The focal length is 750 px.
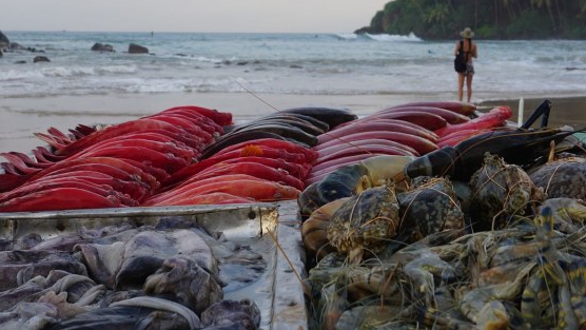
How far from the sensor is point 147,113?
15.2 m

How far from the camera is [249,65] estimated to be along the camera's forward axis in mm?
36240

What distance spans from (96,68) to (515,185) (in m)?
30.0

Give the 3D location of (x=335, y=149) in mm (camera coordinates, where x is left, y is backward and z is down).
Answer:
(-323, -5798, -123)

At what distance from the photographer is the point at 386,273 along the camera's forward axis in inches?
104

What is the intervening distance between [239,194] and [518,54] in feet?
142

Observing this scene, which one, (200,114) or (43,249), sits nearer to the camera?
(43,249)

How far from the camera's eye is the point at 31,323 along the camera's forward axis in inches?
97.8

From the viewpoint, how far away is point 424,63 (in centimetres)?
3759

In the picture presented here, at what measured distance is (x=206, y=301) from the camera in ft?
9.21

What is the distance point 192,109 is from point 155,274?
4681mm

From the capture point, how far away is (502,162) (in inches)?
128

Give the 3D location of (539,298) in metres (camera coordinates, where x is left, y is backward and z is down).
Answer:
(-0.72, -2.32, 0.39)

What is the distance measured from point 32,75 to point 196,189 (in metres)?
24.2

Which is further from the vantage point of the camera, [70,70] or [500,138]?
[70,70]

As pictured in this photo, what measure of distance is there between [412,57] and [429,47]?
64.4 ft

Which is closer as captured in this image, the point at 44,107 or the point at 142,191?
the point at 142,191

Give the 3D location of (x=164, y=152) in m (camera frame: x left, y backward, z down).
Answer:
(1.01, -5.86, -0.10)

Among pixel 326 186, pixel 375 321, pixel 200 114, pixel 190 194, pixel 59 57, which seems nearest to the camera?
pixel 375 321

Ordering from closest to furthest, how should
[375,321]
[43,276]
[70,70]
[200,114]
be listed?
[375,321] < [43,276] < [200,114] < [70,70]

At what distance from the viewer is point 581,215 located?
300cm

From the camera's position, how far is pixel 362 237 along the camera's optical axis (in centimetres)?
286

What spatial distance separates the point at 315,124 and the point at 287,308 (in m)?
4.27
